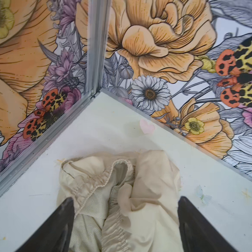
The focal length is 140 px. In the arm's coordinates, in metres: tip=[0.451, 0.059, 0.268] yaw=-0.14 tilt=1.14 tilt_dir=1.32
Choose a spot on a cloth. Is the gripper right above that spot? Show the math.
Cloth: at (148, 178)
Spot straight below the gripper: (98, 231)
Error right in the image ≈ 0.075 m
Error up in the image ≈ 0.069 m
Image right, in the arm's axes = (cos(yaw), sin(yaw)) = (cos(-0.14), sin(-0.14)) = (0.990, -0.140)
Image up, in the arm's axes = (-sin(yaw), cos(yaw)) = (0.140, 0.990)
Move = error right × image right + error up × image up = 0.075 × (0.990, -0.140) + 0.069 × (0.140, 0.990) = (0.084, 0.058) m
New position = tip + move = (0.451, 0.059) + (0.084, 0.058) = (0.535, 0.117) m
Length of the move = √(0.084² + 0.058²) = 0.102 m
Lined up (within 0.02 m)? 0.102 ≥ 0.02, so no
